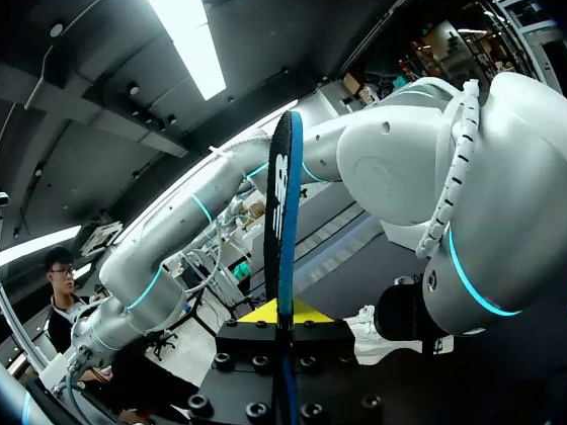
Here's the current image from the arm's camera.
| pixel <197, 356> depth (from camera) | 238cm |
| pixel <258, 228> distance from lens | 433cm |
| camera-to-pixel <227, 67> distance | 301cm |
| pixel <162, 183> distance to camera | 451cm |
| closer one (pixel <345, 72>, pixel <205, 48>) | Pixel <205, 48> |
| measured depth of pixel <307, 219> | 194cm |
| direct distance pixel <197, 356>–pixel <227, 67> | 468cm |
